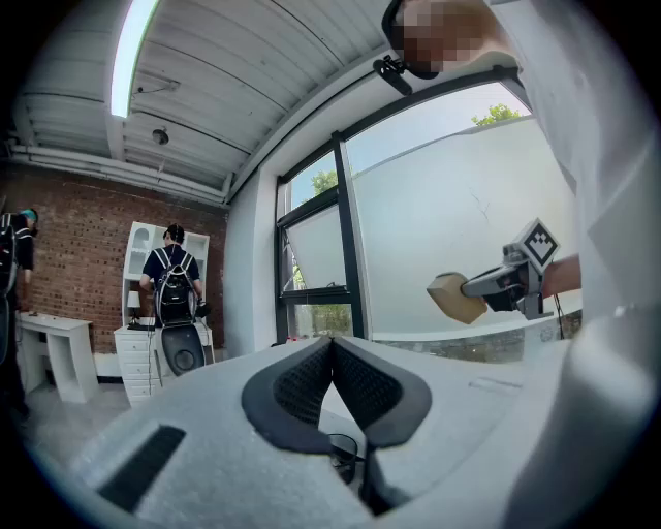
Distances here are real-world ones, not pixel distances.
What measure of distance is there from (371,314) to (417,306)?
0.314 m

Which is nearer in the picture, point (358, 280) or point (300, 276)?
point (358, 280)

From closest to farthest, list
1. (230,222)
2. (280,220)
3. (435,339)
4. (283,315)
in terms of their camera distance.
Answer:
1. (435,339)
2. (283,315)
3. (280,220)
4. (230,222)

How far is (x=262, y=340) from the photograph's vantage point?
1.308 metres

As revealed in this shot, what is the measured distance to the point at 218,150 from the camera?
1.503m

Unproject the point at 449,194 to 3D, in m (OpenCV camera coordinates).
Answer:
(0.737, -0.408, 0.776)

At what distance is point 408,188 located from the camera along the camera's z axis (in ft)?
3.118

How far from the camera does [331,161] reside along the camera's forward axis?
148.3 cm

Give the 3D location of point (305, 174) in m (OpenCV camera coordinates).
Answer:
(-0.296, -1.056, 1.736)

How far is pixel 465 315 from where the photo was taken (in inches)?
9.53

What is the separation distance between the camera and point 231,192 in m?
2.128

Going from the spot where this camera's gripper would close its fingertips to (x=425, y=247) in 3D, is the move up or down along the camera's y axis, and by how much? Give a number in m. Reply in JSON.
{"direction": "up", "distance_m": 0.136}

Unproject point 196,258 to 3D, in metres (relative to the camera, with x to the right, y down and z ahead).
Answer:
(-1.698, -0.029, 1.642)

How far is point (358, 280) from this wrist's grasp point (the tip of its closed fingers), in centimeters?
90.6

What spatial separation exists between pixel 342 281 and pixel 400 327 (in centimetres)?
55.5

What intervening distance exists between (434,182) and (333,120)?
43.55 inches

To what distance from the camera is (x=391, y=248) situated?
99.2cm

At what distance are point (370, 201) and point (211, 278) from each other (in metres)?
2.291

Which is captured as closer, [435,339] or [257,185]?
[435,339]

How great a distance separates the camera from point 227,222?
7.385 ft

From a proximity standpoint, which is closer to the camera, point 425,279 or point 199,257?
point 425,279

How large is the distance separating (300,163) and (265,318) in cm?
179.1

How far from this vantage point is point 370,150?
1.171 m

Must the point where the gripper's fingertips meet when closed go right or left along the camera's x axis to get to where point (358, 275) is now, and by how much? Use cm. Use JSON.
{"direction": "right", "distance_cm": 18.3}

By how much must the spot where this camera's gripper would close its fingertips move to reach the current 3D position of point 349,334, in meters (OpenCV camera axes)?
(0.143, 0.502, 1.002)

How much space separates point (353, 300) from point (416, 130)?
4.539ft

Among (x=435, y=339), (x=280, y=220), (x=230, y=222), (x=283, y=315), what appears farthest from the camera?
(x=230, y=222)
